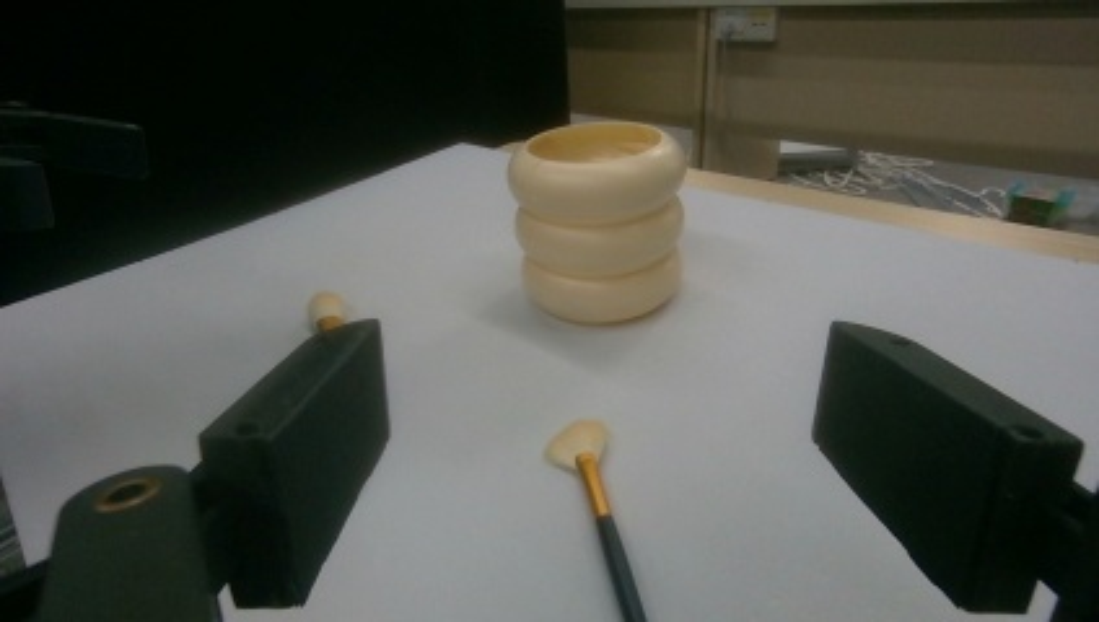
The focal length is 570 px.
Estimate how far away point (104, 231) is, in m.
0.613
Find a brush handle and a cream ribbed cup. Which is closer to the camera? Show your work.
Brush handle: pixel (628, 594), depth ≈ 19.2 cm
Cream ribbed cup: pixel (597, 174), depth ≈ 28.7 cm
Depths: 19.2 < 28.7
Answer: brush handle
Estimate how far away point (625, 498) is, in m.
0.231
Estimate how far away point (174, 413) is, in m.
0.305
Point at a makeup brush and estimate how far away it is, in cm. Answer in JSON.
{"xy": [574, 449], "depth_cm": 25.2}
